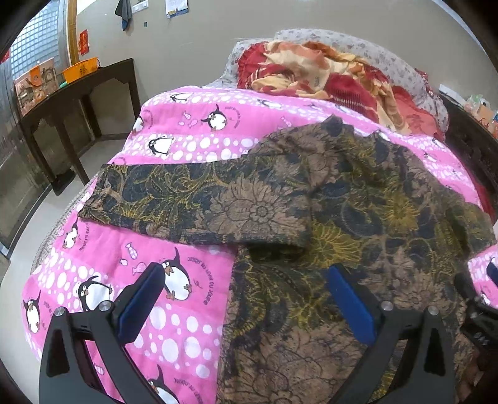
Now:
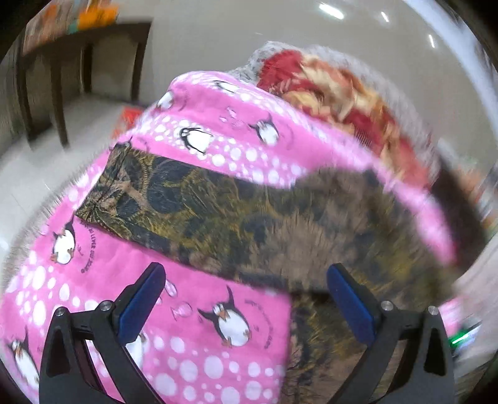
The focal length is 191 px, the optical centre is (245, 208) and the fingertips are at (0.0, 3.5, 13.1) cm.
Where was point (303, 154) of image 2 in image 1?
[252, 127]
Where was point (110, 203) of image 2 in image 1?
[98, 203]
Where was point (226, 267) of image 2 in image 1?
[174, 232]
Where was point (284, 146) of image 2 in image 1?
[232, 126]
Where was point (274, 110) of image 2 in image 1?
[221, 100]
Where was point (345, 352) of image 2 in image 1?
[308, 319]
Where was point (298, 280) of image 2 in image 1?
[232, 233]
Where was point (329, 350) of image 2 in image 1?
[283, 314]
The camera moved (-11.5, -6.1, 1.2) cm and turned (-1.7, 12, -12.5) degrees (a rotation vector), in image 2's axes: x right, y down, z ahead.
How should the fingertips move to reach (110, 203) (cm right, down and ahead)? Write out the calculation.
Match in image 1: (98, 203)
Lens distortion: too large to triangulate
Depth: about 16.4 cm
Right of the camera: about -14.3 cm
Down from the camera: about -0.5 cm
Offset = (right, down, depth) - fingertips = (-14.3, -0.5, 16.4) - (0.0, 3.5, 13.1) = (-14.3, -4.0, 3.3) cm
If I closed now, would that point be between the fingertips? no
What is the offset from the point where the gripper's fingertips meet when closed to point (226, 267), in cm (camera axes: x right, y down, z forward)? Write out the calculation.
Match in image 1: (174, 232)
Lens distortion: small
Without the rotation = (174, 232) rotated by (1.7, -12, 12.5) degrees = (121, 206)
Disparity in x = 121 - 226 = -105 px
Pixels from centre = 121 - 245 = -124 px
Depth = (focal length * move right - pixels from centre * move ahead) / disparity = (191 * (-11.5) - (-124) * 1.2) / (-105) = (-2196.5 - (-148.8)) / (-105) = -2047.7 / (-105) = 19.5 cm
Right of the camera: about -2.1 cm
Down from the camera: about 6.3 cm
Offset = (right, down, depth) - fingertips = (-2.1, 6.3, 19.5) - (0.0, 3.5, 13.1) = (-2.1, 2.8, 6.4) cm
If I closed now, would that point be between the fingertips? no
